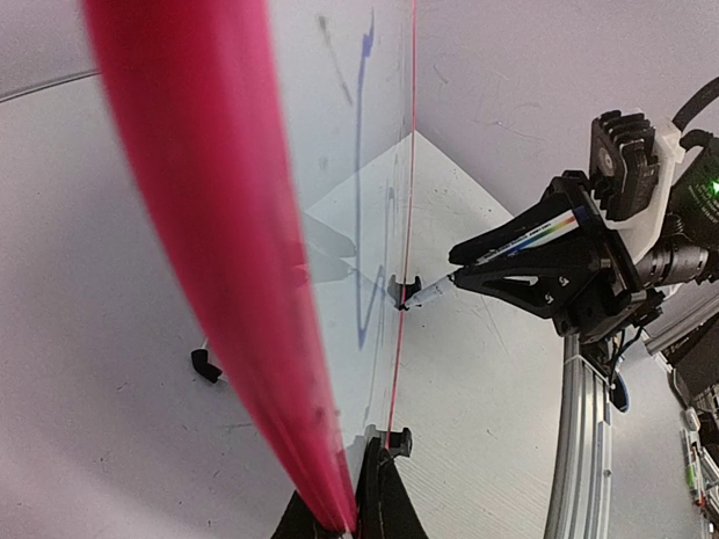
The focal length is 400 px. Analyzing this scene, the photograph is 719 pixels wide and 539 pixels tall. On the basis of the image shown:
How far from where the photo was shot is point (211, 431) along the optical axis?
230 mm

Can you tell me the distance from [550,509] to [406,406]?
209 millimetres

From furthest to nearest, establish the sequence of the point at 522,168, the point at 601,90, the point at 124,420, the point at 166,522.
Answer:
1. the point at 522,168
2. the point at 601,90
3. the point at 124,420
4. the point at 166,522

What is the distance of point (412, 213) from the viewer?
51.4 centimetres

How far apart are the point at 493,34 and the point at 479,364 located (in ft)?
1.881

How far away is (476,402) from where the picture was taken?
0.366 meters

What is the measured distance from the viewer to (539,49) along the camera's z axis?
58.0cm

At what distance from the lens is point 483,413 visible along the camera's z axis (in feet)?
1.190

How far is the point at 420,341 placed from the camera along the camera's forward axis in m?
0.377

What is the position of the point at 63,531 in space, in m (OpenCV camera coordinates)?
(-0.163, 0.147, 0.142)

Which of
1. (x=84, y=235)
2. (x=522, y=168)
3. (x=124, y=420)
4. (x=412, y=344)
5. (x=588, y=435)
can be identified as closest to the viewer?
(x=124, y=420)

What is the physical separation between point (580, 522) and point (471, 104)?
2.271 feet

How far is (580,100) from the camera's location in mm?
596

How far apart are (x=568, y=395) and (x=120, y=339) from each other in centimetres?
50.9

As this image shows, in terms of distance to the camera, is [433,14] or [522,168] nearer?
[433,14]

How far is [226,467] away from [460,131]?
2.293 feet

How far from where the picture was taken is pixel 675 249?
0.699 ft

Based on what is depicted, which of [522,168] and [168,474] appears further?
[522,168]

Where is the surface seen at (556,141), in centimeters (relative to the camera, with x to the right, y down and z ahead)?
(37.1, -23.8, 65.5)

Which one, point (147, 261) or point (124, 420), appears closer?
point (124, 420)

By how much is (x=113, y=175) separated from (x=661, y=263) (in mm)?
445

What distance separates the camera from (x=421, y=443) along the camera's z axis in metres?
0.306

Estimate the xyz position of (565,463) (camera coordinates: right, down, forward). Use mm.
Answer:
(236, 222, 374)
